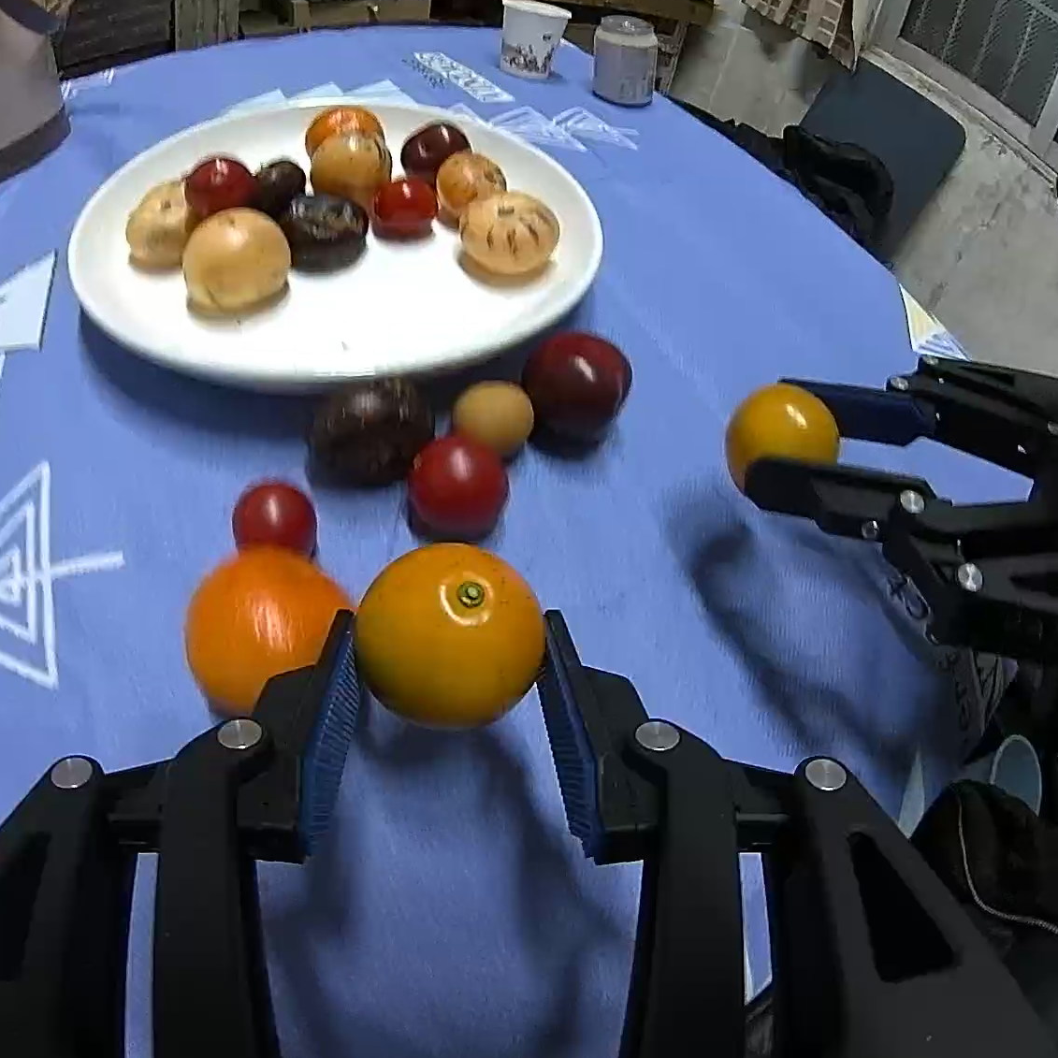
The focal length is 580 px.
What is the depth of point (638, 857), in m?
0.065
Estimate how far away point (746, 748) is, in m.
0.151
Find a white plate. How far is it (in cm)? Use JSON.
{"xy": [403, 310], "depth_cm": 23.8}
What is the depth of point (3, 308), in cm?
23.1
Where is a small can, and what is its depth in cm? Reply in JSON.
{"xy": [622, 39], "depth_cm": 41.9}
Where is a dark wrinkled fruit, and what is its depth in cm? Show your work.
Pixel: (367, 437)
Edge pixels: (310, 445), (433, 423)
Size in the image = √((433 − 310)² + (445 − 423)²) = 125 px
True size ≈ 3.9 cm
Distance = focal length × true size / size in the image = 580 × 3.9 / 125 = 18.1 cm
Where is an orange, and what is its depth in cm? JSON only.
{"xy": [450, 639], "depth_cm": 9.5}
